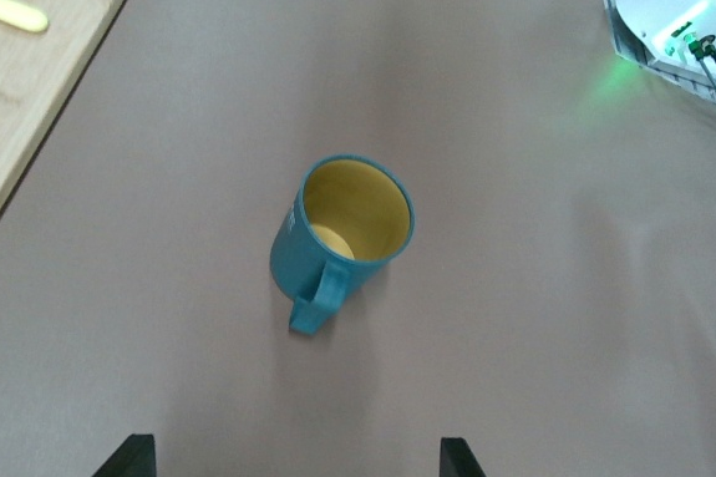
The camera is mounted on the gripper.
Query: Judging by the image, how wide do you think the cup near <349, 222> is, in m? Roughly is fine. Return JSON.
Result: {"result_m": 0.07}
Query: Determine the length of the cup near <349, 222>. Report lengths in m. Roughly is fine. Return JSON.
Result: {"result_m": 0.11}
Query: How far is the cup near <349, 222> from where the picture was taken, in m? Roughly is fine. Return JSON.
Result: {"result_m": 0.37}
